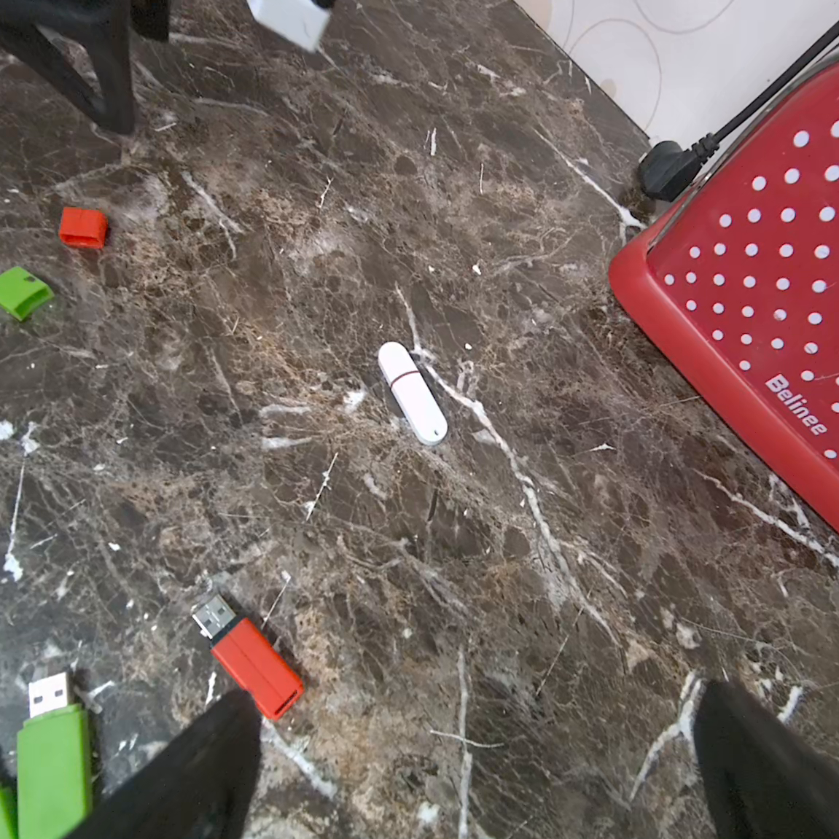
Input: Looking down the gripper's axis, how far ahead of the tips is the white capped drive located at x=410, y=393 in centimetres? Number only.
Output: 18.5
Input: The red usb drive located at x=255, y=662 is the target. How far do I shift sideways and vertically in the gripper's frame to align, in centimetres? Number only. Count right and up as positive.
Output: -9.5, -8.2
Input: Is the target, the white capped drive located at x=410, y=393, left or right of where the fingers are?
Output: left
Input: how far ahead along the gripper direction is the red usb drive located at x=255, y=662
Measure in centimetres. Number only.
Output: 7.8
